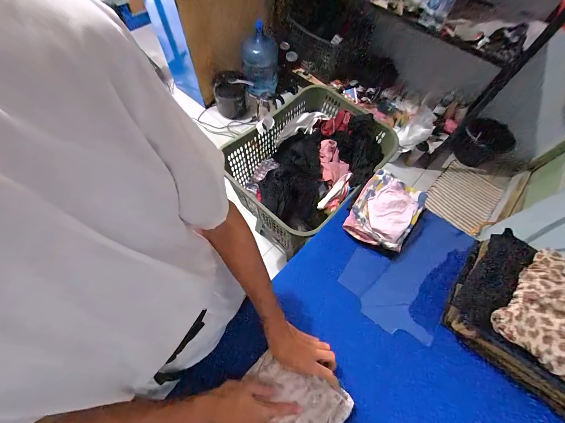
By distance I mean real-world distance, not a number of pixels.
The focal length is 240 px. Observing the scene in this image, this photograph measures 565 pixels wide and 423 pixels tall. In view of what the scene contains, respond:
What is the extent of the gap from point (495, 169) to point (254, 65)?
72.52 inches

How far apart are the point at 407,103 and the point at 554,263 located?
1.62 metres

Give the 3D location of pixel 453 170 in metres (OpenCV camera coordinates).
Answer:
(1.213, -0.292, 1.709)

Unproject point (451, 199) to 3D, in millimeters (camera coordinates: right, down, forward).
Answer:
(1156, -82, 1656)

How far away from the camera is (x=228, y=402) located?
428 mm

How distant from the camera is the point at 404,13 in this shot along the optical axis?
49.61 inches

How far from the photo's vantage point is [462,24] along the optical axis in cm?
113.8

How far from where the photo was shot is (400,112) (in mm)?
1812

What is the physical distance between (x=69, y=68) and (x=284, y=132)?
0.89 meters

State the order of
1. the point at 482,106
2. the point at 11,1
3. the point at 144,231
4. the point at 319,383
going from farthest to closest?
the point at 482,106 > the point at 319,383 > the point at 144,231 > the point at 11,1

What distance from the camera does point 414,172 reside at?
1661mm

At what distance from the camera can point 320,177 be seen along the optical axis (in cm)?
85.8

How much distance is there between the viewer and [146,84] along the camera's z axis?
18.7 cm

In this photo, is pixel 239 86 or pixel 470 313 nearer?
pixel 470 313

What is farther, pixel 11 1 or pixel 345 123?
pixel 345 123

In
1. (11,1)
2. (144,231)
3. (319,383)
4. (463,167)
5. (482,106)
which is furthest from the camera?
(463,167)

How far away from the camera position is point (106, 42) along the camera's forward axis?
14.7cm

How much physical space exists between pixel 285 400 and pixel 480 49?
1664mm

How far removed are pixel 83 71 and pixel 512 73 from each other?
75.58 inches

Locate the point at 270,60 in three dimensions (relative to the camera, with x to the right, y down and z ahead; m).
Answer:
(-0.089, -1.119, 1.791)

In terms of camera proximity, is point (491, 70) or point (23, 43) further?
point (491, 70)

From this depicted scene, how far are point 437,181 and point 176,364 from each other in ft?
6.01

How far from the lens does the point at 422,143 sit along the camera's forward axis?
1.50 m
